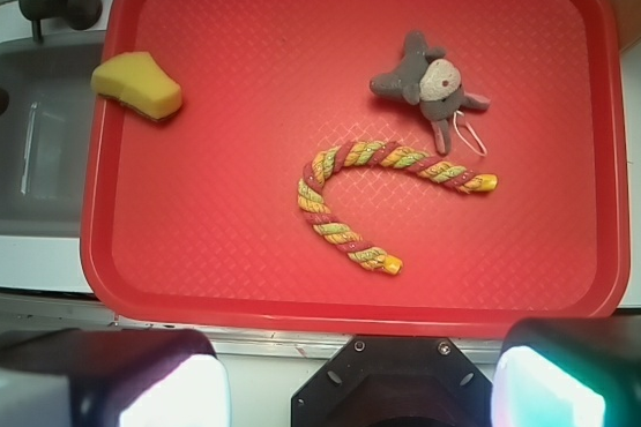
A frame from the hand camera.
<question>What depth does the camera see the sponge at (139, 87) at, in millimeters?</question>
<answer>309 millimeters</answer>
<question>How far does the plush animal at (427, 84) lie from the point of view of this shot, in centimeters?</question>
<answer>30.5 centimeters</answer>
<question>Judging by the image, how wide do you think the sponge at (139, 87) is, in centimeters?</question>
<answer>4.7 centimeters</answer>
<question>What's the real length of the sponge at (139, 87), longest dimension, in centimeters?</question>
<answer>7.6 centimeters</answer>
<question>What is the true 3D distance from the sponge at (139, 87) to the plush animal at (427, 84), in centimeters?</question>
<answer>23.9 centimeters</answer>
